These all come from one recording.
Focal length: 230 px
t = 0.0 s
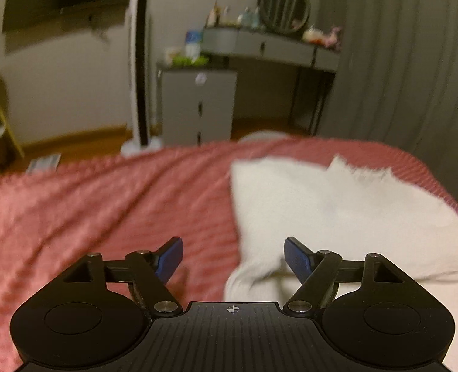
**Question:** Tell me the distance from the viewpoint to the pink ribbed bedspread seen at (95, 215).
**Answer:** 210 millimetres

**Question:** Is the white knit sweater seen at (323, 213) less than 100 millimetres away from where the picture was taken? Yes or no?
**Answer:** no

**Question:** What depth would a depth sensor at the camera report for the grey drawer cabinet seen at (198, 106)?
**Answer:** 1124 millimetres

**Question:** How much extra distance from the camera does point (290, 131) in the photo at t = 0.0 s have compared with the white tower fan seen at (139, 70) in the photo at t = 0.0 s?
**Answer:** 728 millimetres

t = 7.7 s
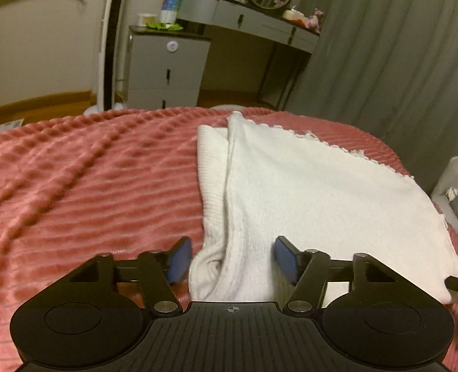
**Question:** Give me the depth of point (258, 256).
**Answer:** 147 millimetres

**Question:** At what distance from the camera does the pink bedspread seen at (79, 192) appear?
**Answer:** 169 millimetres

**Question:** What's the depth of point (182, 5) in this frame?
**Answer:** 962 millimetres

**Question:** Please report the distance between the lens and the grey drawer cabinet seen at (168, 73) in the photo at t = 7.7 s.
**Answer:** 1009 millimetres

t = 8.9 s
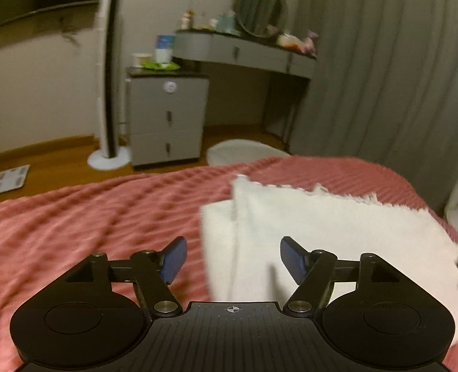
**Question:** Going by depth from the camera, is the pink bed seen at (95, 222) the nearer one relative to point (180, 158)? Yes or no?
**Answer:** yes

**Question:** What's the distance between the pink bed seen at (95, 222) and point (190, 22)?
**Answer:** 1311 millimetres

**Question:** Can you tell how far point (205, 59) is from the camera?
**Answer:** 995 millimetres

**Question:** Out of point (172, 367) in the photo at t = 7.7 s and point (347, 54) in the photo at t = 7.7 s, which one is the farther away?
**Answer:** point (347, 54) in the photo at t = 7.7 s

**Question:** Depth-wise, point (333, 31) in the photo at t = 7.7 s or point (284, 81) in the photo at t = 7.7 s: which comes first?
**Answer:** point (333, 31) in the photo at t = 7.7 s

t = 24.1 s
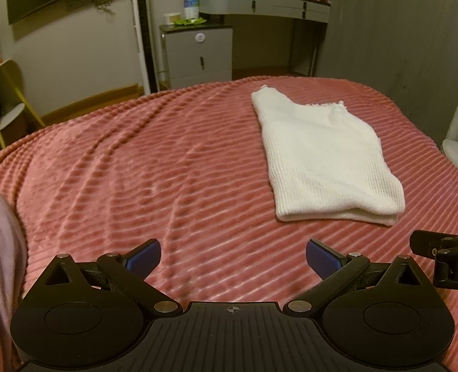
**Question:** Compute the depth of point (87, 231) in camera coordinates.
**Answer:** 222 millimetres

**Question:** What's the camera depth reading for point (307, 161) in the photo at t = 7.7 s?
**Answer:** 279 millimetres

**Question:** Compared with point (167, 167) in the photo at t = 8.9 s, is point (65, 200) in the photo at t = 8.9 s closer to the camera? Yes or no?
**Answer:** yes

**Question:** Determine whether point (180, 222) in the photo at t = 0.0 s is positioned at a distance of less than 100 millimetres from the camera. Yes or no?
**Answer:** no

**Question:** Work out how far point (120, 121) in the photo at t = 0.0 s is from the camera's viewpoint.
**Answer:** 1402 millimetres

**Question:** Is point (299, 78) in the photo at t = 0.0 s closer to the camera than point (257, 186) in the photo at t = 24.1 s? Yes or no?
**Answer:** no

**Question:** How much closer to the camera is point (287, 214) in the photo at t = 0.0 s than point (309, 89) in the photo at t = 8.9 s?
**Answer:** 1156 millimetres

